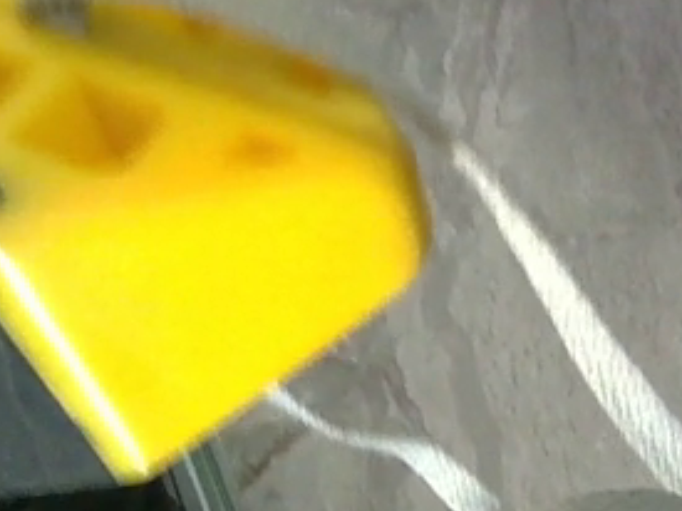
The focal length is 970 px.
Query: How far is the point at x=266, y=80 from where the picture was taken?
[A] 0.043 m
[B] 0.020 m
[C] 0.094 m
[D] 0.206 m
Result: [C] 0.094 m
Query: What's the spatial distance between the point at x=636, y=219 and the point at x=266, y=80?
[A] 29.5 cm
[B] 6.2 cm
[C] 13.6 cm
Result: [A] 29.5 cm
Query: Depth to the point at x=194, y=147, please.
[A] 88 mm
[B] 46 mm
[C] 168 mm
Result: [A] 88 mm
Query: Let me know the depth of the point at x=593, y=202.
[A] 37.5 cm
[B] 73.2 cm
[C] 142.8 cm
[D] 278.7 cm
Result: [A] 37.5 cm
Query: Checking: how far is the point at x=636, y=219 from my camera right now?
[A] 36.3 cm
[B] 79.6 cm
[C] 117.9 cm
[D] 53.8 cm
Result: [A] 36.3 cm
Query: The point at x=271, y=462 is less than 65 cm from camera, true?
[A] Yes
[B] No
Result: [A] Yes
